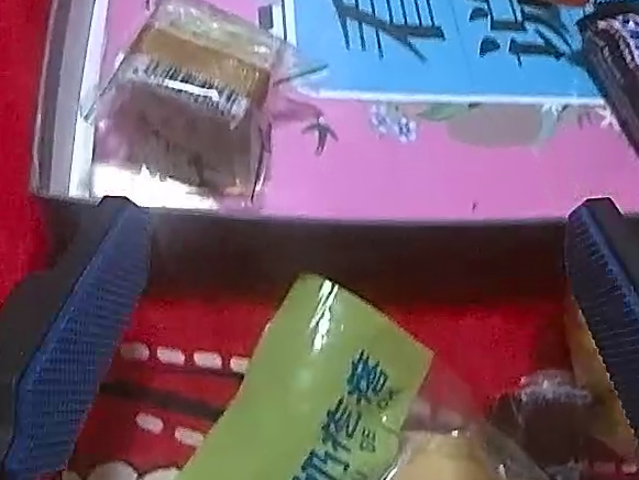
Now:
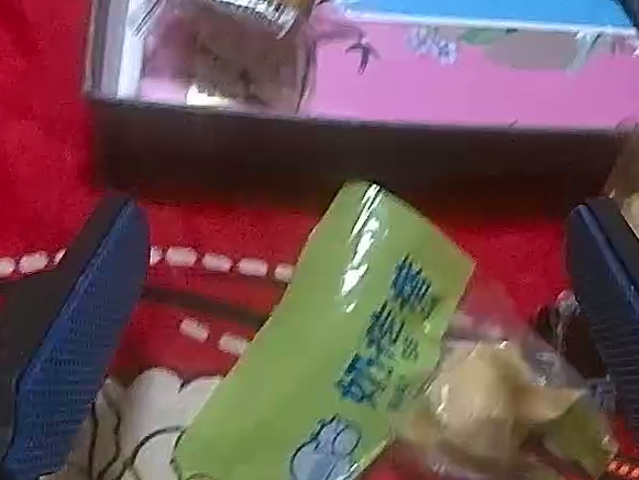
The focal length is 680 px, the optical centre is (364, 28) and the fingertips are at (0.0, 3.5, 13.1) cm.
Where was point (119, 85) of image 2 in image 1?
[70, 172]
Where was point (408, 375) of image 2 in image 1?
[365, 467]
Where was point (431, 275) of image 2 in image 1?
[388, 368]
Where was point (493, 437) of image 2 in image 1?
out of view
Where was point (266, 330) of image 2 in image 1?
[222, 423]
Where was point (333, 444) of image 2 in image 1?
out of view
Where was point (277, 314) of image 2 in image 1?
[233, 407]
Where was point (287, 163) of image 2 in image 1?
[240, 258]
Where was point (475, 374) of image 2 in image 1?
[433, 467]
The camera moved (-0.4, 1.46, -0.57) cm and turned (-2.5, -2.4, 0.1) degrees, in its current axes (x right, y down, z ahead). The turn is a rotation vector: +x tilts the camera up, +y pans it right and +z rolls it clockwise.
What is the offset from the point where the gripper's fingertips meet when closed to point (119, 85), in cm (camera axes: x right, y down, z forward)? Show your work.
Same point in image 1: (70, 172)
Lens distortion: too large to triangulate
Estimated depth: about 16.9 cm
Right of the camera: about -6.4 cm
Down from the camera: about 1.5 cm
Offset = (right, down, depth) - fingertips = (-6.4, 1.5, 16.9) - (0.0, 3.5, 13.1) = (-6.4, -2.0, 3.8) cm
Between the fingers? no
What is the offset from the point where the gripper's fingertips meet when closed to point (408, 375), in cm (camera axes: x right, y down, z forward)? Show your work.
Same point in image 1: (365, 467)
Lens distortion: too large to triangulate
Estimated depth: about 13.8 cm
Right of the camera: about 1.0 cm
Down from the camera: about 7.8 cm
Offset = (right, down, depth) - fingertips = (1.0, 7.8, 13.8) - (0.0, 3.5, 13.1) = (1.0, 4.3, 0.7) cm
Between the fingers? no
